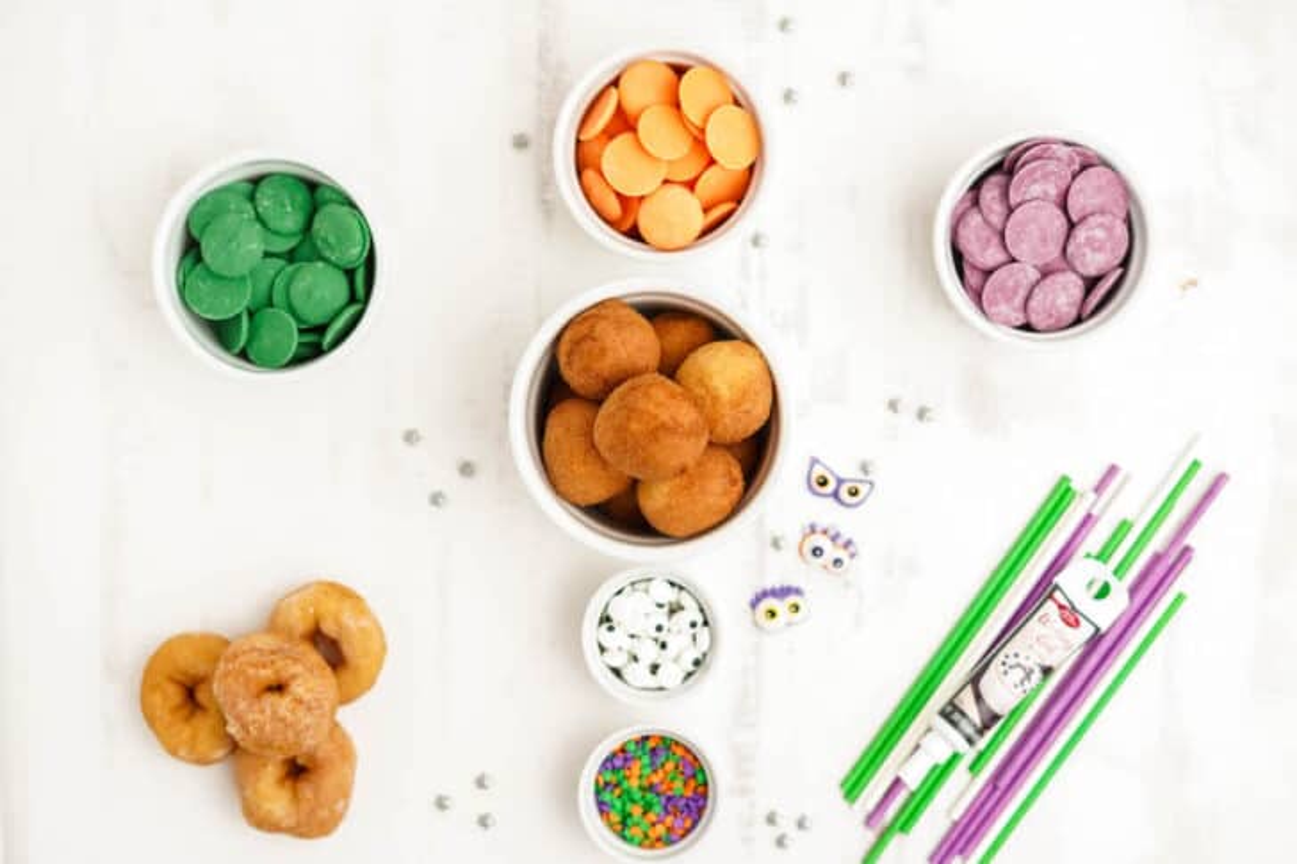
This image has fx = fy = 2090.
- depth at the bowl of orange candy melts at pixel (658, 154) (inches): 31
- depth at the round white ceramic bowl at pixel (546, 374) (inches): 31
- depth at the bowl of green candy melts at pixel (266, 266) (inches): 31
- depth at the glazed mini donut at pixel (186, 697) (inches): 32
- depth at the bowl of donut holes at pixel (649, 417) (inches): 29
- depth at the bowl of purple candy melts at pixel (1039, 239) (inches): 31
